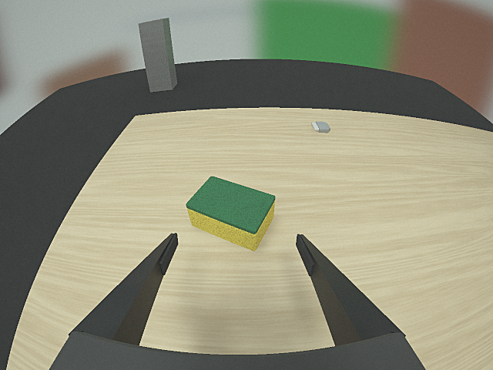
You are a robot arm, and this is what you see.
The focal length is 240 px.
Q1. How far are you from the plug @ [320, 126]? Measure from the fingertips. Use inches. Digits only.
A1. 13.9

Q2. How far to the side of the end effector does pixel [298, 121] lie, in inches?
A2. right by 5.0

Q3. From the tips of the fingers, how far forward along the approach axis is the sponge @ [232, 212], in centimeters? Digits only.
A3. 8.4

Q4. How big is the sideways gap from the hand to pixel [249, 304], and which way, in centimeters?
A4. right by 1.1

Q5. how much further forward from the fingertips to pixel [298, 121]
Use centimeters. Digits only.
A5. 34.9

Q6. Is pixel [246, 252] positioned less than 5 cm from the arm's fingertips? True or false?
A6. false

